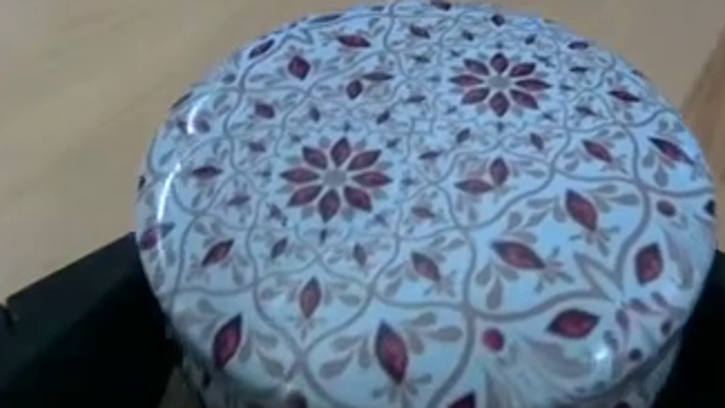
[request] Looking through the wrist camera, do I go up or down to face the round patterned tin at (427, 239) head-on?
[reply] Up
